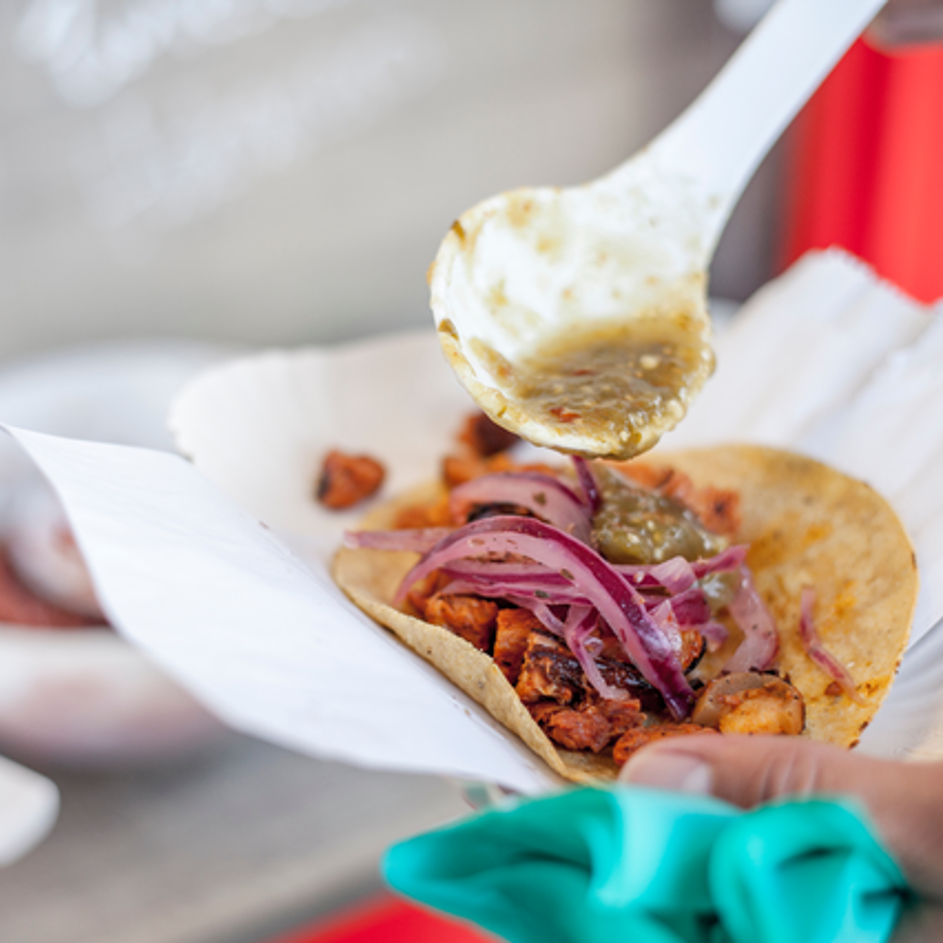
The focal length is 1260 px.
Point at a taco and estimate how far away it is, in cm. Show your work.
Position in the image: (647, 596)
Opposite edges: (337, 583), (913, 609)
Size in pixels = √((913 − 337)² + (609 − 583)²) = 577 px
Physical size ≈ 13.3 cm
Distance from the camera = focal length × physical size / size in pixels = 1260 × 13.3 / 577 = 29.0 cm
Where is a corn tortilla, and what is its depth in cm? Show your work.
Position in the image: (782, 561)
Opposite edges: (379, 623), (915, 570)
Size in pixels = √((915 − 379)² + (623 − 570)²) = 539 px
Physical size ≈ 12.9 cm
Distance from the camera = focal length × physical size / size in pixels = 1260 × 12.9 / 539 = 30.2 cm
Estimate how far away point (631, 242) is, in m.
0.320
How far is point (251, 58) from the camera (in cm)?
55.8
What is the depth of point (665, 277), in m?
0.321
